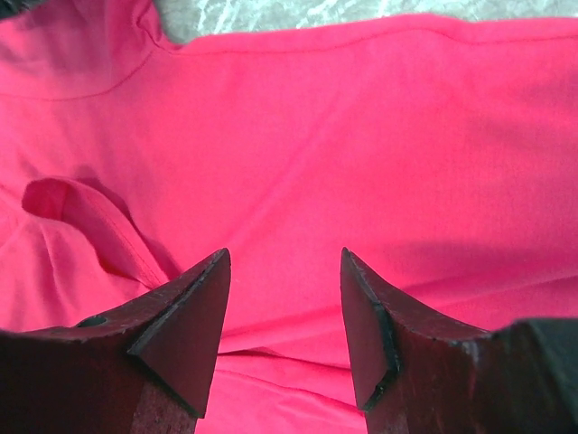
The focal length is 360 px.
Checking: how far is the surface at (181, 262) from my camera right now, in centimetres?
25.6 cm
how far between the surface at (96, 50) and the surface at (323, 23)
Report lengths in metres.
0.172 m
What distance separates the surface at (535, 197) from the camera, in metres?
0.183 m
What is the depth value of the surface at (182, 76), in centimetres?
23.9 cm
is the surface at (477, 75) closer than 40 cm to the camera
yes
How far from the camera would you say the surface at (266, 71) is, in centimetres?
22.1 cm
